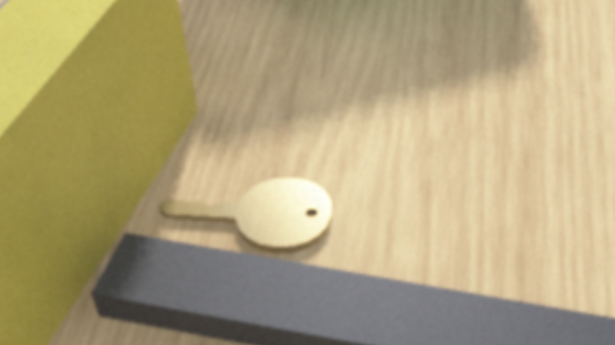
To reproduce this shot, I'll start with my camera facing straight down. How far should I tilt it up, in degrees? 47
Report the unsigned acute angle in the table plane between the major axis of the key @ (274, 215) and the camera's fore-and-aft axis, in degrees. 82
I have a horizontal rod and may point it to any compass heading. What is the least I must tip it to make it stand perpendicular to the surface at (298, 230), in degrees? 89
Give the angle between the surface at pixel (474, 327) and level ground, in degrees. 0
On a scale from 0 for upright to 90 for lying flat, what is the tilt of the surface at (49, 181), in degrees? 0
